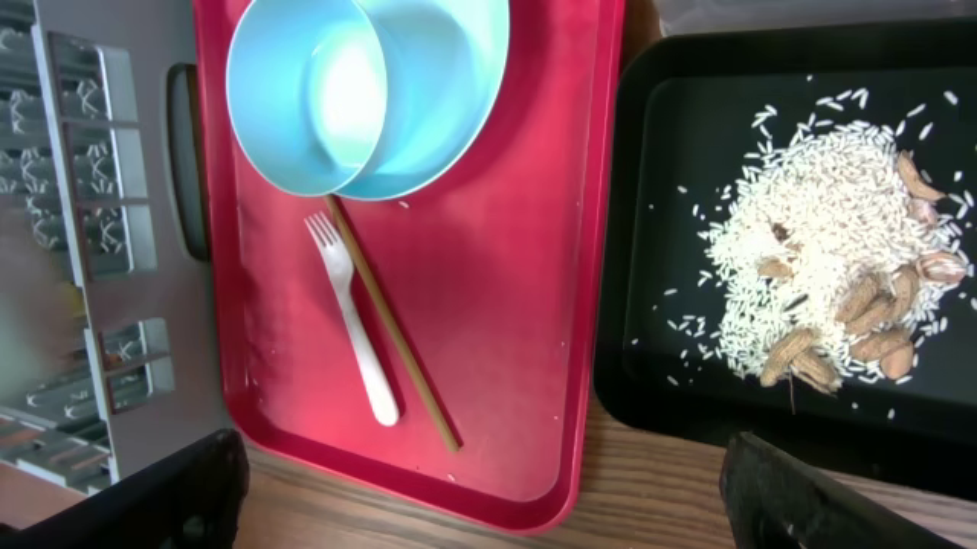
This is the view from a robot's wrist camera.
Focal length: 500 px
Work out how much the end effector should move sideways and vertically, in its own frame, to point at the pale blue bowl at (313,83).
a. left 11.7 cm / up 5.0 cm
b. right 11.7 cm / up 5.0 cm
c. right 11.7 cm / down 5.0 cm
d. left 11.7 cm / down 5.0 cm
a. left 11.7 cm / up 5.0 cm
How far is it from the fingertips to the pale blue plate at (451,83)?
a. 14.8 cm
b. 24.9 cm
b. 24.9 cm
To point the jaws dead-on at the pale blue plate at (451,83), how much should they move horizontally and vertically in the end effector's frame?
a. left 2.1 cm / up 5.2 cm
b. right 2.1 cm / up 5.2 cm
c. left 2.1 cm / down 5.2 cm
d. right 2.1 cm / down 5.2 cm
a. left 2.1 cm / up 5.2 cm
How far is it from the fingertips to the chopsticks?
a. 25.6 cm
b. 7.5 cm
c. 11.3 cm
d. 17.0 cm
a. 25.6 cm
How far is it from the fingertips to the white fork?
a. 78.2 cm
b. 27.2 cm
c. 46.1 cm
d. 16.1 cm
b. 27.2 cm
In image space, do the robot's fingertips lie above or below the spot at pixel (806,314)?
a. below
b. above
a. below
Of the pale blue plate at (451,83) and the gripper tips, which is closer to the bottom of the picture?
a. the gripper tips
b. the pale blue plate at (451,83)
a. the gripper tips
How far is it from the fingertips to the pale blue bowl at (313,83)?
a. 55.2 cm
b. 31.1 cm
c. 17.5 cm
b. 31.1 cm
